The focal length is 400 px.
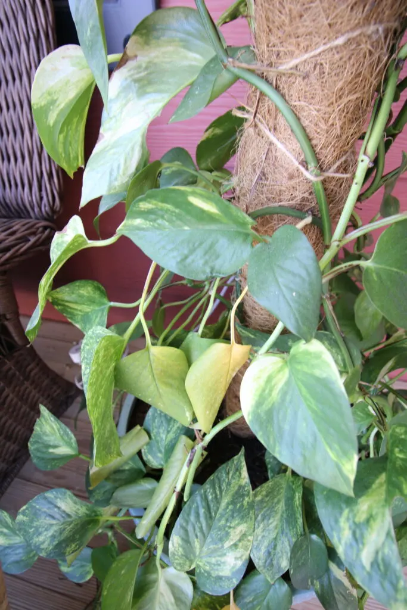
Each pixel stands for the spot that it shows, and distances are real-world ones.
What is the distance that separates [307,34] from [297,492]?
0.41 m

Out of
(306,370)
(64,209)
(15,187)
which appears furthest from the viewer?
(64,209)

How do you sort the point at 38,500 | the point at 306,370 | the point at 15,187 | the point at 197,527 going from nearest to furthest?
the point at 306,370 < the point at 197,527 < the point at 38,500 < the point at 15,187

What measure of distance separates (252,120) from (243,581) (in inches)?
18.4

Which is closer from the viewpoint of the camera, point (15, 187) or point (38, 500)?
point (38, 500)

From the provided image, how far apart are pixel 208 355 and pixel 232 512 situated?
0.18 m

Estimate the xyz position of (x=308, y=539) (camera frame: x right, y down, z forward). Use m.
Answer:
(0.10, 0.23, 0.39)

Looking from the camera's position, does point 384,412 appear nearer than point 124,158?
No

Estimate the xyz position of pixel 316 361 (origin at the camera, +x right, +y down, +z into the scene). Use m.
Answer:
(0.08, 0.04, 0.27)

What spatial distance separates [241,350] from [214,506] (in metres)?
0.18

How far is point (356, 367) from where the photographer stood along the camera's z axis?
1.15 ft

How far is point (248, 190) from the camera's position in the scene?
1.26ft

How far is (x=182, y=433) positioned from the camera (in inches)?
19.6

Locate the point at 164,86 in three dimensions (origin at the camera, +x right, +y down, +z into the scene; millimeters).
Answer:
(-34, -192, 351)

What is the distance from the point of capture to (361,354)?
0.43m

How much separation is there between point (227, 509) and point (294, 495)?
7cm

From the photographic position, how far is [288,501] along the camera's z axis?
42 centimetres

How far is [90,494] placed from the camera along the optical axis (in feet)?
1.67

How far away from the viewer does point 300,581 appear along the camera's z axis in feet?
1.26

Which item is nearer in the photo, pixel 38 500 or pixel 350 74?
pixel 350 74

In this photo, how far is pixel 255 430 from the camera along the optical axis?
27cm

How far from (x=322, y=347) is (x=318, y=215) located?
0.49ft

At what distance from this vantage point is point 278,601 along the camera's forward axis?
41cm
